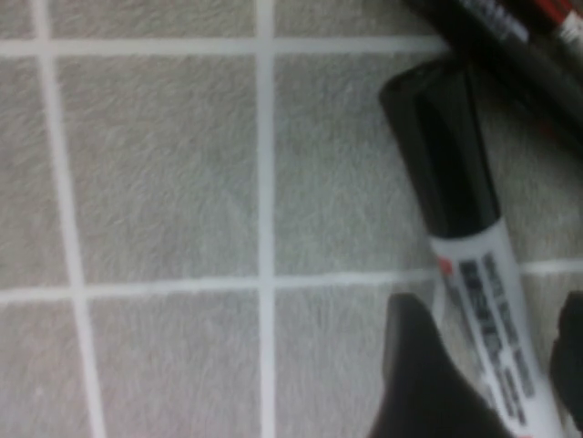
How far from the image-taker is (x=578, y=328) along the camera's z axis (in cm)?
10.7

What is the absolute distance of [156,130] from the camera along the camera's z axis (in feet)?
0.36

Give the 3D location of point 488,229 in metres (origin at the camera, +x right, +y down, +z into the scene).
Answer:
(0.042, 0.001, 0.113)

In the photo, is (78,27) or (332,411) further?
(332,411)

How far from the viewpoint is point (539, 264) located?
0.13 m

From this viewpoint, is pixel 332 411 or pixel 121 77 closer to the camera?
pixel 121 77

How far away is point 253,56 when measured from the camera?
0.11m

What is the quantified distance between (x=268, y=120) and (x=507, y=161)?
0.05 metres

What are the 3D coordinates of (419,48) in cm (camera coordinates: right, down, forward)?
(2.7, -3.5, 11.0)

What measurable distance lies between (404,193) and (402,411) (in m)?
0.06

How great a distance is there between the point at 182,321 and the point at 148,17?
65 millimetres

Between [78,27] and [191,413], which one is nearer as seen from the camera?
[78,27]

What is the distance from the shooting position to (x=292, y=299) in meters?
0.13

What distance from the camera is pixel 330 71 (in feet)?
0.36

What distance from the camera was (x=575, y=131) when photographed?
0.11m

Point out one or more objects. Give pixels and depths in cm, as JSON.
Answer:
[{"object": "bench", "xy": [156, 182], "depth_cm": 11.4}, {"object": "pen", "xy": [474, 275], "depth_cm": 11.7}]

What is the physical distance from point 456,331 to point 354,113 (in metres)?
0.06

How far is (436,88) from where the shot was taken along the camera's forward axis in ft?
0.34
